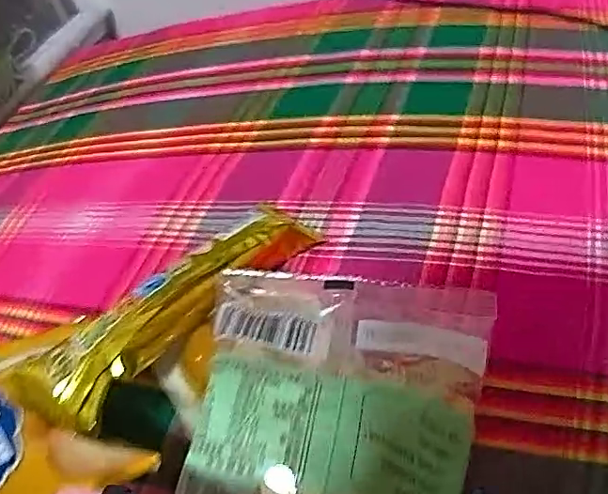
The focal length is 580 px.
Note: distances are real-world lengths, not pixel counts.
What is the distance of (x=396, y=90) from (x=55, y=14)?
0.578 m

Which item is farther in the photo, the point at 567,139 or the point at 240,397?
the point at 567,139

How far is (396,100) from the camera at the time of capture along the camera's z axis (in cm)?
30.5

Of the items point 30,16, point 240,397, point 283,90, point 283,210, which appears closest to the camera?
point 240,397

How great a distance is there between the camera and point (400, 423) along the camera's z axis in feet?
0.457

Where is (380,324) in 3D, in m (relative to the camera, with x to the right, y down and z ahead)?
(0.020, 0.020, 0.151)

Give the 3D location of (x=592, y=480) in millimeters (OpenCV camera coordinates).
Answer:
(84, 64, 142)

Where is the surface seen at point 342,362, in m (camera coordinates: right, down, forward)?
(0.010, 0.030, 0.147)

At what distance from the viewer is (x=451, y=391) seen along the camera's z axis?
0.145m

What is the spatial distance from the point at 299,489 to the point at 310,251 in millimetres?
121

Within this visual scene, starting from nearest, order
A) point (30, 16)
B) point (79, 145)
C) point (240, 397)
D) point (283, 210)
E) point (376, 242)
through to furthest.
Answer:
1. point (240, 397)
2. point (376, 242)
3. point (283, 210)
4. point (79, 145)
5. point (30, 16)

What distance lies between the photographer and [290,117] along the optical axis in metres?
0.320

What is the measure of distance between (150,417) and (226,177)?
13.7 centimetres

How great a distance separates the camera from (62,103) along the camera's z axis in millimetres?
459

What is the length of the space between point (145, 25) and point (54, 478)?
690 millimetres

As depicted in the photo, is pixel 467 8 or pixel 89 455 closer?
pixel 89 455

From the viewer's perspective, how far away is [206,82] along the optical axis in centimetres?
38.9

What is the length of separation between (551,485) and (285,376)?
0.275 ft

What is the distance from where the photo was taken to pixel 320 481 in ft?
0.438

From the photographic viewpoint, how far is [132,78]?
440mm

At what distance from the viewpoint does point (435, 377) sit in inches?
5.71

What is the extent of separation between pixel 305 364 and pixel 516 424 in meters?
0.070

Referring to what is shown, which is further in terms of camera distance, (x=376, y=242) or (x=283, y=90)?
(x=283, y=90)
